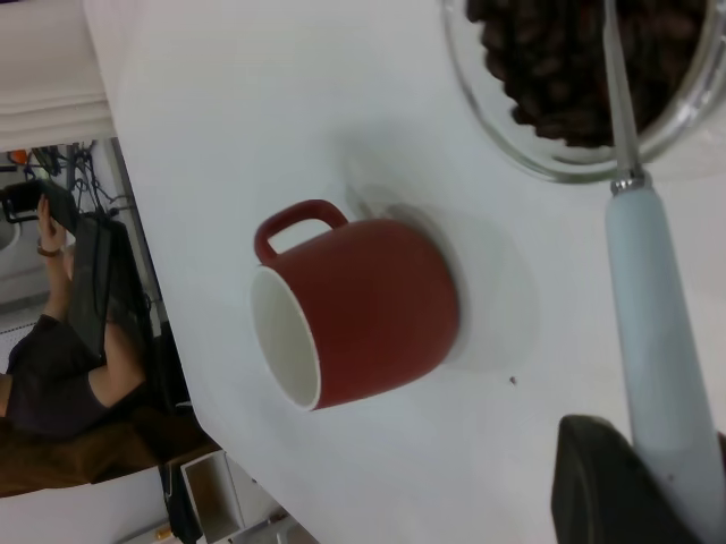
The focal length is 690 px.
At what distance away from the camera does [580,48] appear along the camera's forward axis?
0.18 meters

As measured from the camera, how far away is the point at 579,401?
310 millimetres

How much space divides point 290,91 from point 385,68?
112 mm

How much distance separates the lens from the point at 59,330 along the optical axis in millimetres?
2256

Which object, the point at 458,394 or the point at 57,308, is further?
the point at 57,308

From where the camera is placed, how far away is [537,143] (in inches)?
7.74

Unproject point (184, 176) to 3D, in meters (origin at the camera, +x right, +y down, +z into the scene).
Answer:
(-0.176, -0.105, 0.699)

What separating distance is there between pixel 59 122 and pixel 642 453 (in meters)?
0.91

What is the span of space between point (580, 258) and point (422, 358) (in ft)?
0.34

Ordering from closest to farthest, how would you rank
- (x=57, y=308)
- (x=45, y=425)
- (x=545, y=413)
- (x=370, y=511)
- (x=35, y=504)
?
(x=545, y=413) → (x=370, y=511) → (x=45, y=425) → (x=57, y=308) → (x=35, y=504)

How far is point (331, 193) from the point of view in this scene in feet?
1.47

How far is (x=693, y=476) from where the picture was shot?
105mm

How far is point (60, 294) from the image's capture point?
2.31 meters

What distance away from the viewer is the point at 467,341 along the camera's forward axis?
369mm

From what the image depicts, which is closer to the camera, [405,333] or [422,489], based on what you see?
[405,333]

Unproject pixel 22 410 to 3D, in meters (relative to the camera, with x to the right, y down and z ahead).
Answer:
(-1.005, 0.392, 2.083)

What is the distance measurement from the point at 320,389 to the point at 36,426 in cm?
201.7

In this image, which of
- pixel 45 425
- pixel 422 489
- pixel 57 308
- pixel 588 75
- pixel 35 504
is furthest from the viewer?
pixel 35 504

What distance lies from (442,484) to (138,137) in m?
0.56

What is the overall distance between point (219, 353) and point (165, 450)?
152.2 cm

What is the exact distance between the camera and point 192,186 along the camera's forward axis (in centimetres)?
68.8

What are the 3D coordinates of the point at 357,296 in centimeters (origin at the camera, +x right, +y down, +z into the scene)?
(0.0, 0.8, 32.9)

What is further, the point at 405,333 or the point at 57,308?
the point at 57,308
